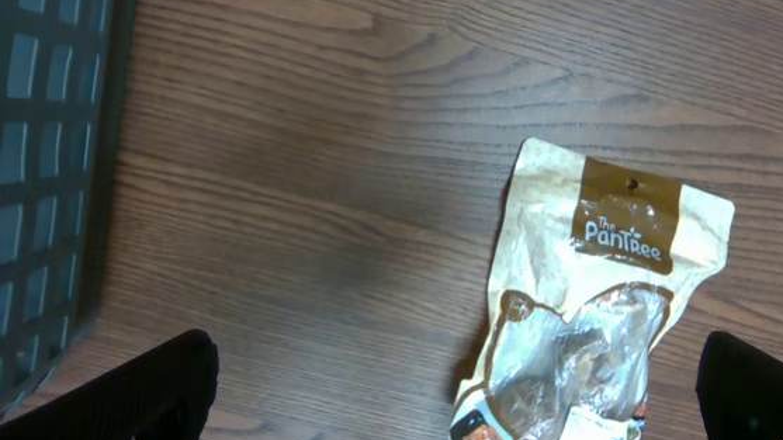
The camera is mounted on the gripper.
The off-center distance of the beige snack pouch from the gripper centerline is 103 mm right.
The estimated depth of the beige snack pouch from the camera is 289 mm.
